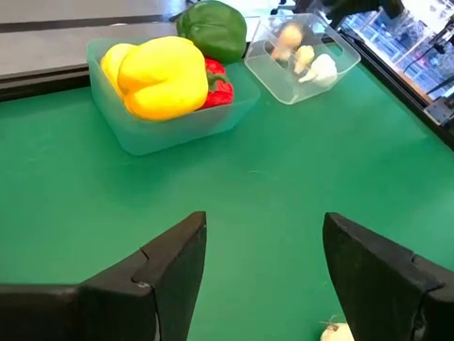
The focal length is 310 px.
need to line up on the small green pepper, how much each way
Left 3.1 centimetres; up 9.8 centimetres.

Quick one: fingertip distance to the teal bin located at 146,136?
Approximately 24.3 centimetres.

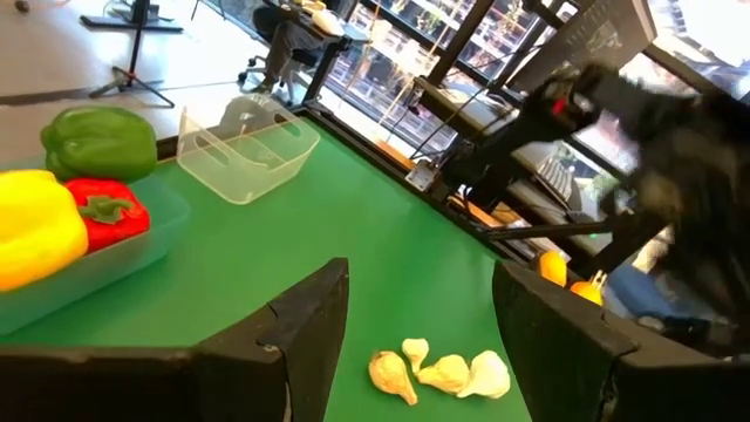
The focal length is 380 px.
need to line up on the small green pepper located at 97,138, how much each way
Left 26.3 centimetres; up 0.5 centimetres.

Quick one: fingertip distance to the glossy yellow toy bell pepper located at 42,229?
Approximately 26.3 centimetres.

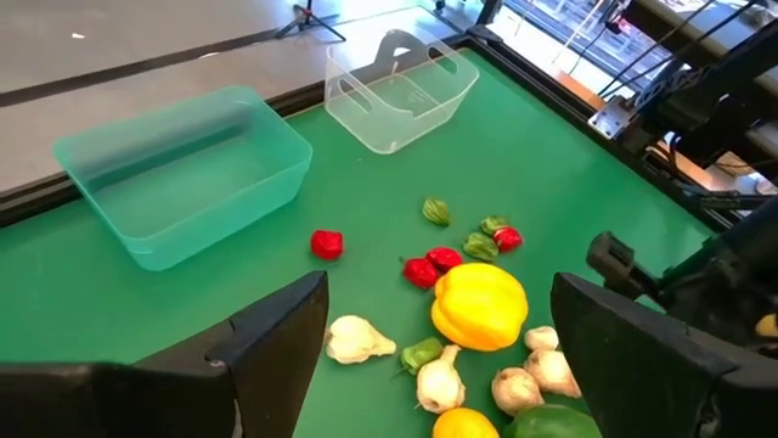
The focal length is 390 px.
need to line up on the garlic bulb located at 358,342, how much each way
Left 4.0 centimetres; down 15.5 centimetres.

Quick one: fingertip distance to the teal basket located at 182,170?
Approximately 38.3 centimetres.

